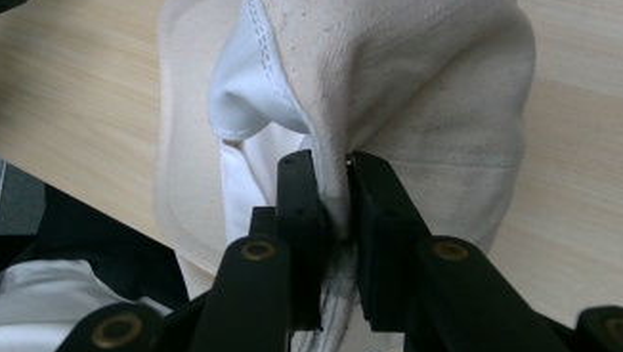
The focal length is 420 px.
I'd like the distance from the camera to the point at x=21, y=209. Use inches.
45.9 in.
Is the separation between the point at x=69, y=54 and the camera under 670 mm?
Yes.
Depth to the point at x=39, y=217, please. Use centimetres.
115.1 cm.
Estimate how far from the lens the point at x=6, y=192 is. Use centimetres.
117.8 cm.
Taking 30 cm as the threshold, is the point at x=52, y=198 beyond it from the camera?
Yes.
